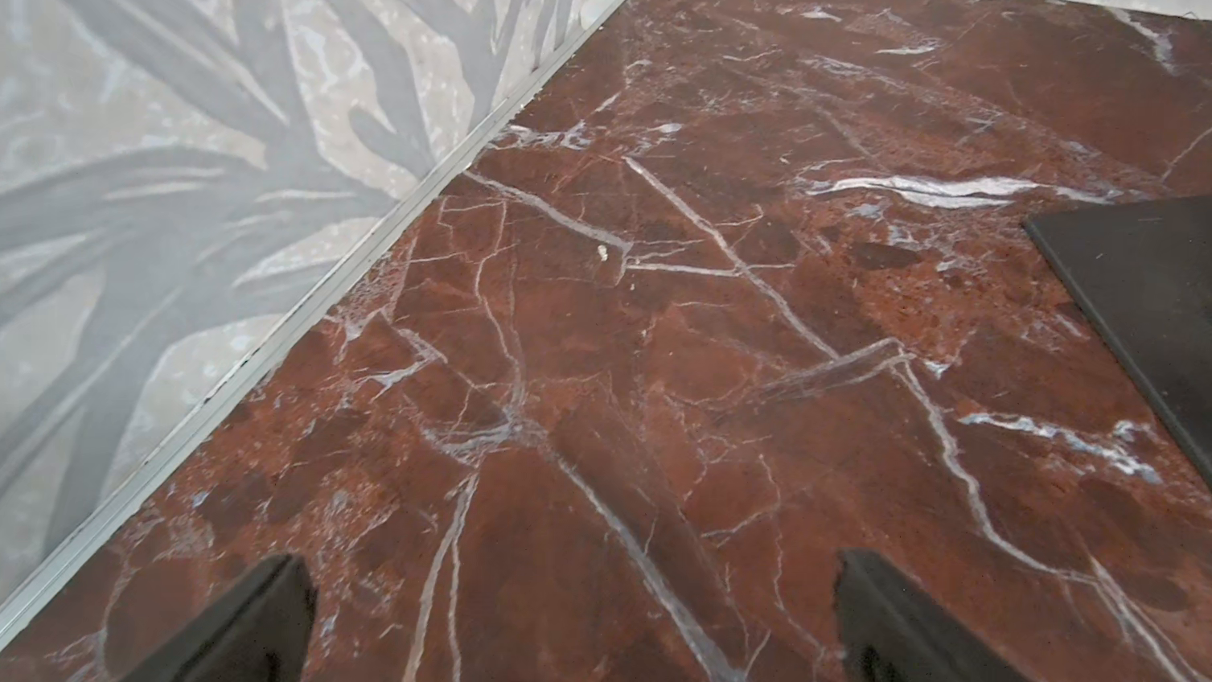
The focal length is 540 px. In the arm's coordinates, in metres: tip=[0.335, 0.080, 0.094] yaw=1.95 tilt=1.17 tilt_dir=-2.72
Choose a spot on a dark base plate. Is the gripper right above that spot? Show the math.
Dark base plate: at (1204, 330)
Where the gripper would land: (599, 653)
Offset right in the picture ≈ 0.223 m
Offset up in the picture ≈ 0.088 m
Picture right, in the arm's axes = (cos(yaw), sin(yaw)) = (cos(1.95), sin(1.95)) = (-0.370, 0.929)
Picture up, in the arm's axes = (-sin(yaw), cos(yaw)) = (-0.929, -0.370)
Move = offset right × picture right + offset up × picture up = 0.223 × (-0.370, 0.929) + 0.088 × (-0.929, -0.370) = (-0.164, 0.175) m
Target = tip + move = (0.335, 0.080) + (-0.164, 0.175) = (0.171, 0.255) m
Length of the move = √((-0.164)² + 0.175²) = 0.240 m
Lined up (within 0.02 m)? 0.240 ≥ 0.02, so no
